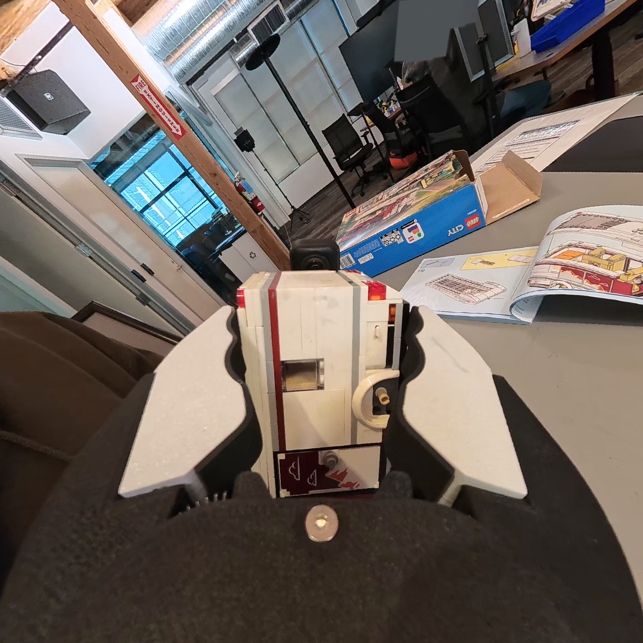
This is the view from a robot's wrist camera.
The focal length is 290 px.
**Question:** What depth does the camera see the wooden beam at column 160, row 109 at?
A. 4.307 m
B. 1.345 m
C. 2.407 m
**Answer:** C

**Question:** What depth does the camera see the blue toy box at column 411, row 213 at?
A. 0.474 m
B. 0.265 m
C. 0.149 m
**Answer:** A

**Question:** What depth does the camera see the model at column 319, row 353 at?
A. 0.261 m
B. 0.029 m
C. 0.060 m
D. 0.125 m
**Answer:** D

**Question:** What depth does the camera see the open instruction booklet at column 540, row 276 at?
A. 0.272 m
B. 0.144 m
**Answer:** A

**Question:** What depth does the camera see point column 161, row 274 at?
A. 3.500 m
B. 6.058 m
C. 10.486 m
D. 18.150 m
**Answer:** A

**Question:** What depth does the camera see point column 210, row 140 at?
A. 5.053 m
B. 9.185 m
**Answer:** A

